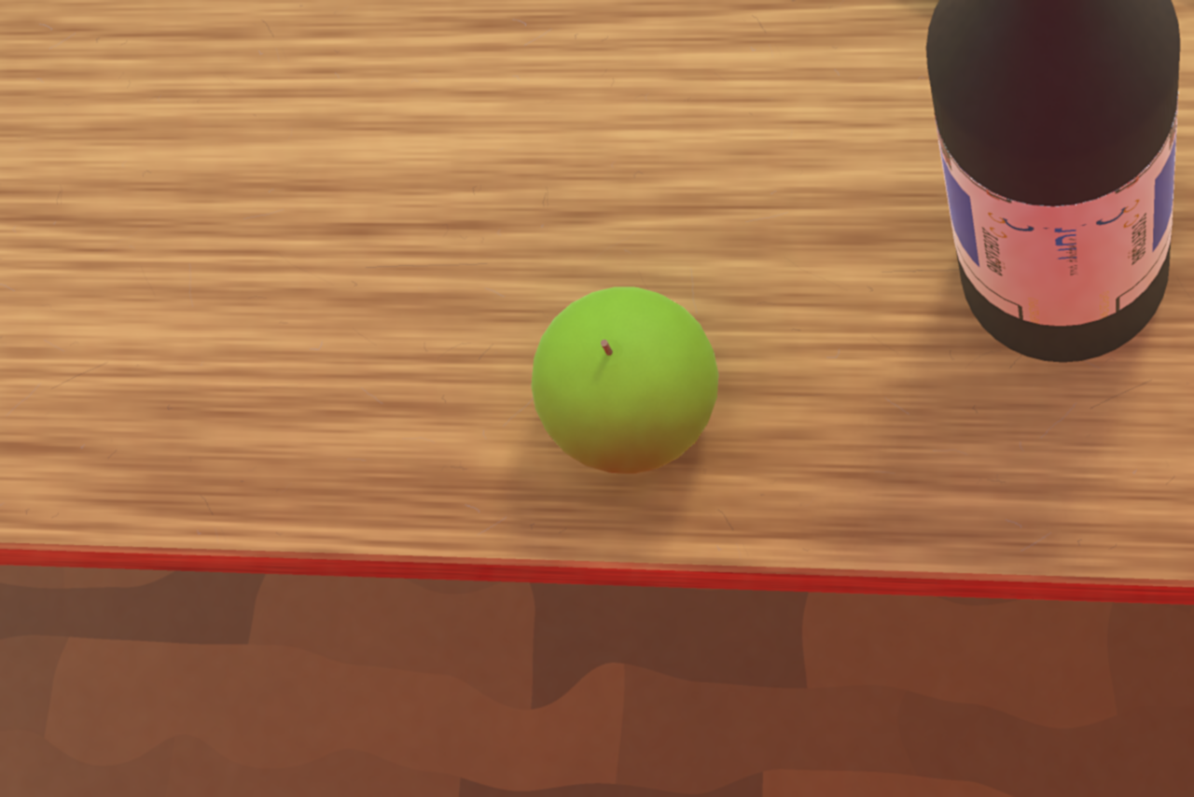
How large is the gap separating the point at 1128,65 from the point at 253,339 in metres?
0.39

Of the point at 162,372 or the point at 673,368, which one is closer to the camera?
the point at 673,368

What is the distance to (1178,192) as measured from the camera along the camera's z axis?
977 mm

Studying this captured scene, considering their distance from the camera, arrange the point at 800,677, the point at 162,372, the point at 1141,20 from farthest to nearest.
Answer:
the point at 800,677 → the point at 162,372 → the point at 1141,20

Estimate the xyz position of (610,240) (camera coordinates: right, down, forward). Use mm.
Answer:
(5, -60, 1013)

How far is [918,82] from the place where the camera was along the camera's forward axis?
101.0 cm

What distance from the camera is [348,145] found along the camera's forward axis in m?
1.05

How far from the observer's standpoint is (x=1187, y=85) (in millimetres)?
989

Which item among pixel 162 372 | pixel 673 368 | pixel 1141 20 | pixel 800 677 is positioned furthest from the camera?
pixel 800 677

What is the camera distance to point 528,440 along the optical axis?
0.99 meters

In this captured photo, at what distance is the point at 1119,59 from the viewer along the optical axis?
2.524ft

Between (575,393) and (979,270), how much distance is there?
0.15m

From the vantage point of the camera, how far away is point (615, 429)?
933 mm

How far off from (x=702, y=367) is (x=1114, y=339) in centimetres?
14.8

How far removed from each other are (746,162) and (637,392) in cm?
12.9

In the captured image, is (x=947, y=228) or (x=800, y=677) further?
(x=800, y=677)

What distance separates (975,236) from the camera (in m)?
0.88

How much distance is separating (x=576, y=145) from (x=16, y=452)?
24.8 centimetres

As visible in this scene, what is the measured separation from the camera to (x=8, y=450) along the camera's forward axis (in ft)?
3.39

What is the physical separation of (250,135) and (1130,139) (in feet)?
1.30

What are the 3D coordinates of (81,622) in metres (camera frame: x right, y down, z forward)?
(-0.357, 0.155, 1.840)

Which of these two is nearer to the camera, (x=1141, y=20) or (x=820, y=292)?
(x=1141, y=20)

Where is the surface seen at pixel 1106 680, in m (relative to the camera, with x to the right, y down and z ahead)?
(0.326, 0.180, 1.697)
